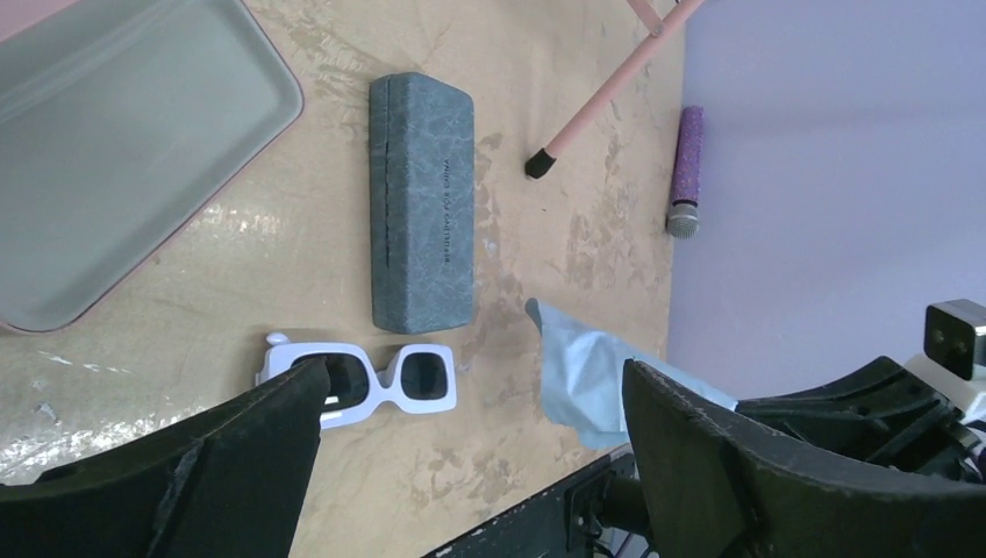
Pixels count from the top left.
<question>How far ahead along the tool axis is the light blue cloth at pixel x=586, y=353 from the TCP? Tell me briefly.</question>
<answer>119 mm along the approach axis.</answer>
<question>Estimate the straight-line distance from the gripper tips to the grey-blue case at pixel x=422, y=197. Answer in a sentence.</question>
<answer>It measures 181 mm.</answer>
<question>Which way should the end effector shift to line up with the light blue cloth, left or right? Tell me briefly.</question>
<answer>My answer: right.</answer>
